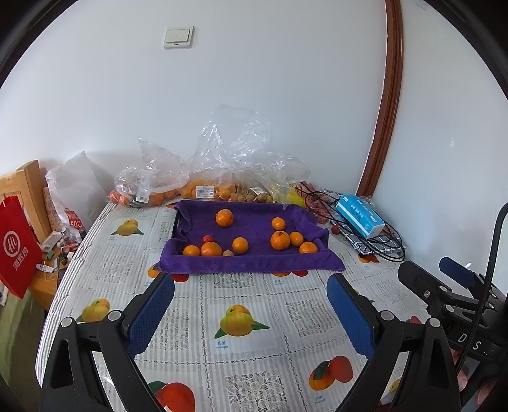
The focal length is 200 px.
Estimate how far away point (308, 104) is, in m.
0.560
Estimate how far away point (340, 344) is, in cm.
25.4
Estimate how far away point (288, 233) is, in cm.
49.3
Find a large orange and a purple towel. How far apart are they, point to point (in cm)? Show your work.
Large orange: pixel (279, 241), depth ≈ 41.8 cm
Purple towel: pixel (253, 218), depth ≈ 52.6 cm
Gap across the image ≈ 7.5 cm
Depth gap = 52.6 − 41.8 = 10.8 cm
Straight-line distance = √(gap across the image² + depth gap²) = √(7.5² + 10.8²) = 13.1 cm
